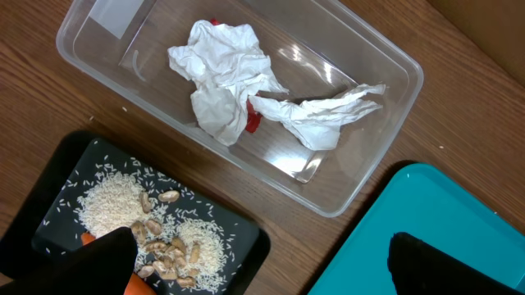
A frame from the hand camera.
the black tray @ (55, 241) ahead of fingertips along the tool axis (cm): 17
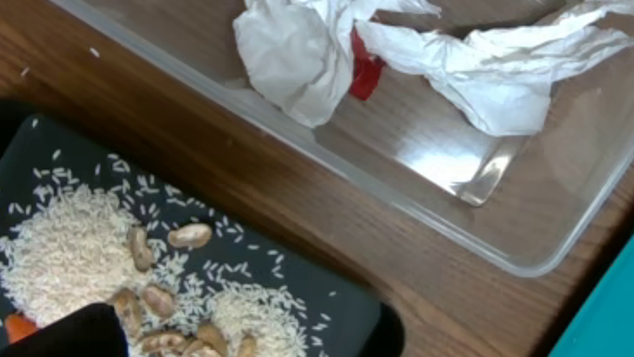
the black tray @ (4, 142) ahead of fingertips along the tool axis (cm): 22
